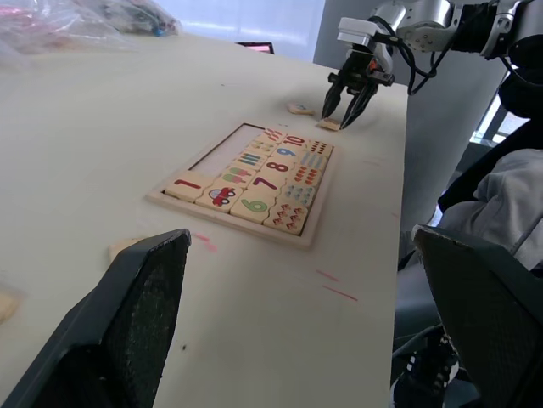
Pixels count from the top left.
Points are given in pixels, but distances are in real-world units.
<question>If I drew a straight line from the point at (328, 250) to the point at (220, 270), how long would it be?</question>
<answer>about 7.9 cm</answer>
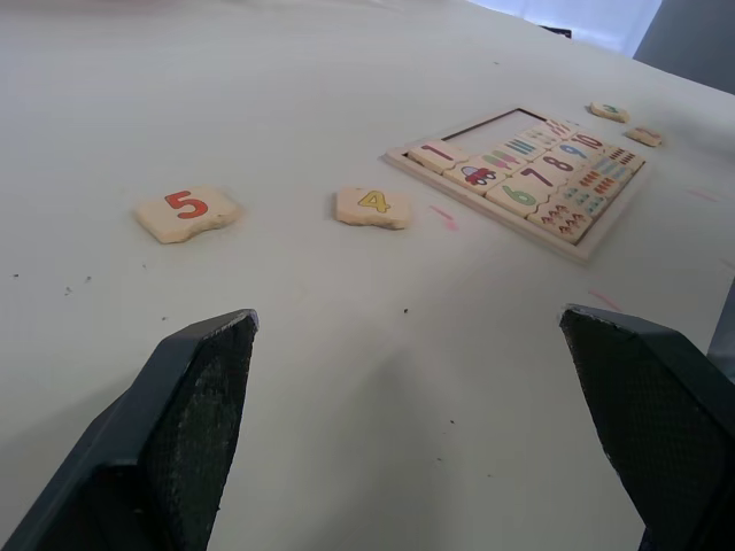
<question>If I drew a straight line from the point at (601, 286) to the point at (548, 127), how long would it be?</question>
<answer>about 19.7 cm</answer>
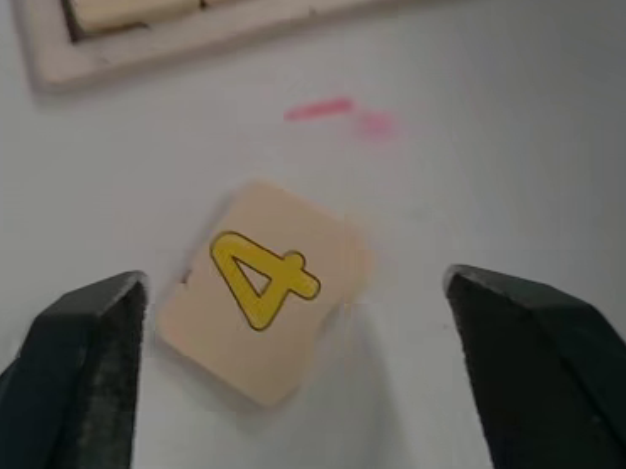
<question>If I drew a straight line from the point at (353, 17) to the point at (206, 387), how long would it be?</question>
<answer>about 8.2 cm</answer>
